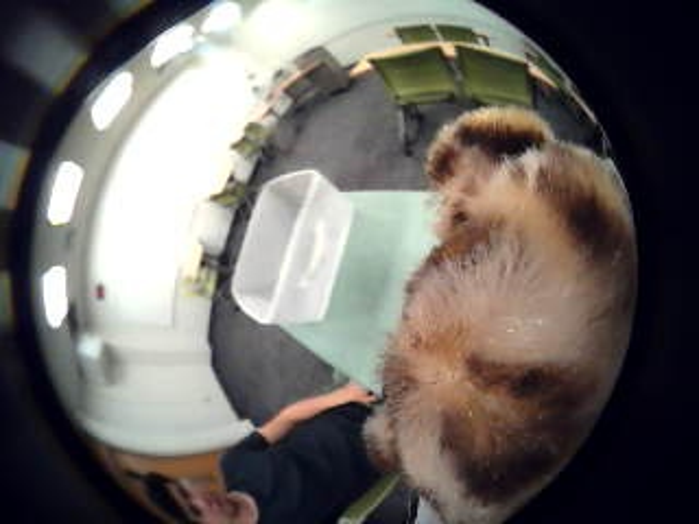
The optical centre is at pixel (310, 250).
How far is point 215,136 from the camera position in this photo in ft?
7.194

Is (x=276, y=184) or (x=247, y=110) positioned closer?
(x=276, y=184)

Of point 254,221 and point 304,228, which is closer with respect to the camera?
point 304,228

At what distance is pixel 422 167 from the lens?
39.20 inches

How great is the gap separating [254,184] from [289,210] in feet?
8.336

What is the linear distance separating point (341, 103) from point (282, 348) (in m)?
3.110

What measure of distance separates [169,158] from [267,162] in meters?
1.592

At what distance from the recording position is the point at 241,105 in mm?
2317

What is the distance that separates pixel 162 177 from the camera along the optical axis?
1.809m

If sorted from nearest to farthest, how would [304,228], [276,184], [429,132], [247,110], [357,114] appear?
[304,228]
[276,184]
[429,132]
[357,114]
[247,110]

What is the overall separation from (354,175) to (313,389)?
1824 millimetres

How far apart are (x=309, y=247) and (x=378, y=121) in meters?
1.810

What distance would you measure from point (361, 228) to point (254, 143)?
2.872 meters

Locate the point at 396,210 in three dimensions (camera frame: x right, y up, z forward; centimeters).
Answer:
(19.4, 9.2, 35.4)

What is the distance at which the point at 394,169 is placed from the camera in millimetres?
1144

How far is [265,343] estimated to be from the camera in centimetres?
158.8

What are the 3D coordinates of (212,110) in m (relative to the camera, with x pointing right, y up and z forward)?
(-1.638, 2.365, 2.026)

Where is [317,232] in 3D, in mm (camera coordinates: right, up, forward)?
(15, 39, 356)

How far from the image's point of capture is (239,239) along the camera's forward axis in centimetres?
241.0

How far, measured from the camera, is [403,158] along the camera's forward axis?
111.3 centimetres

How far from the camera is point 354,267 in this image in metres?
0.389

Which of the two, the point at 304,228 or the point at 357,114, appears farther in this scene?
the point at 357,114

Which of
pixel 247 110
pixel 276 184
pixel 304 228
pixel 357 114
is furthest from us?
pixel 247 110
